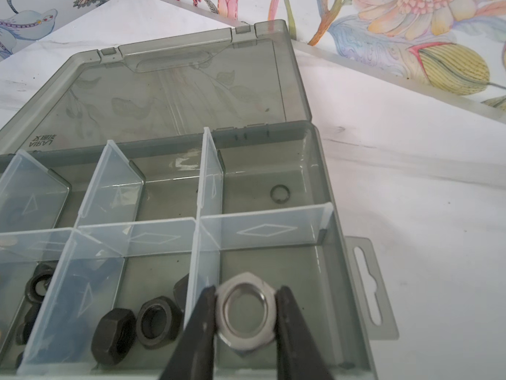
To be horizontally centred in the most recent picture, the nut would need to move right.
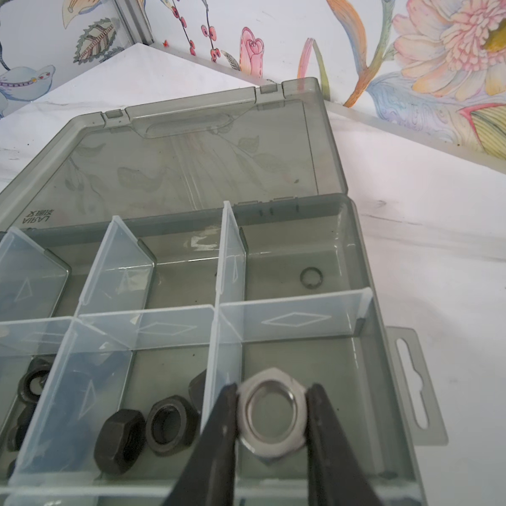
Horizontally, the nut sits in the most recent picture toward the left.
